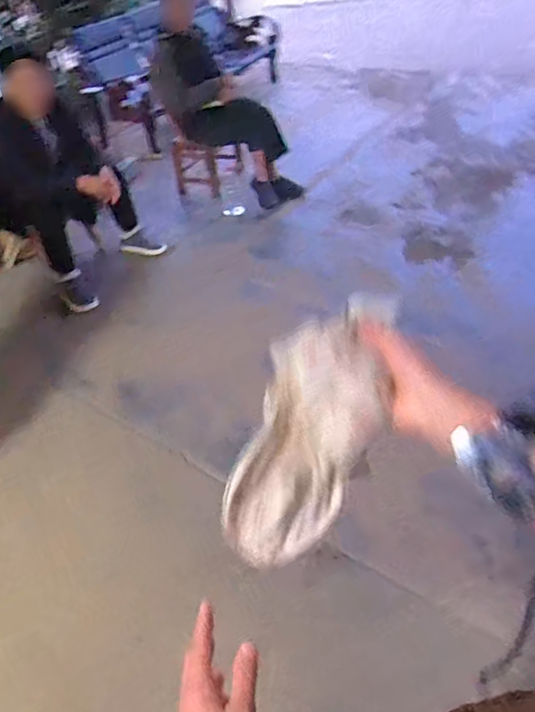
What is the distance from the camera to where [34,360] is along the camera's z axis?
94.91 inches

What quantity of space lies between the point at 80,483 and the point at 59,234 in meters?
1.22

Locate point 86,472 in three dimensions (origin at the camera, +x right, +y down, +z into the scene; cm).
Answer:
(-60.5, 39.2, 175.0)

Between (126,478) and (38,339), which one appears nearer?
(126,478)

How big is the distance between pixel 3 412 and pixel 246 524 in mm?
2169

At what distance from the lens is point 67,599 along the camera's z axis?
1.57m

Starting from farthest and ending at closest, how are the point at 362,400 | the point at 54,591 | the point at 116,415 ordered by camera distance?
the point at 116,415 > the point at 54,591 > the point at 362,400

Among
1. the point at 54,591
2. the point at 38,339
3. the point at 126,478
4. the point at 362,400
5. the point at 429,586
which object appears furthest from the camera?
the point at 38,339

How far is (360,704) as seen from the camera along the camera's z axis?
3.959 ft

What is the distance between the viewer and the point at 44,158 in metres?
2.23

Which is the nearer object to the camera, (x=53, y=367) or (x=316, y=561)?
(x=316, y=561)

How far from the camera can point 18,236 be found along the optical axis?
246.2 cm

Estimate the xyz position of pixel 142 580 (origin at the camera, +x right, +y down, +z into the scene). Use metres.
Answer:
(-0.388, 0.697, 1.617)

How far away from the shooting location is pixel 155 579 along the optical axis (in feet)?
5.31

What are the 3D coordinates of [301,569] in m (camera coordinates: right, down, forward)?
(0.096, 0.599, 1.465)

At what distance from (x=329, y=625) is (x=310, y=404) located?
107.4 centimetres

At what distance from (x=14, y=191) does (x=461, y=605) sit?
235.5 centimetres

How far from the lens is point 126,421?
1.91m

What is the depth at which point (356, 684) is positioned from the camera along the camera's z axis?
4.056ft

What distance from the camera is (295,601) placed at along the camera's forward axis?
4.602ft

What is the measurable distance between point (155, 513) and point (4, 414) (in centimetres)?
110.3

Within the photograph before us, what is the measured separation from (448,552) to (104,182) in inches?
73.84

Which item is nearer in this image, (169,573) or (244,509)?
(244,509)
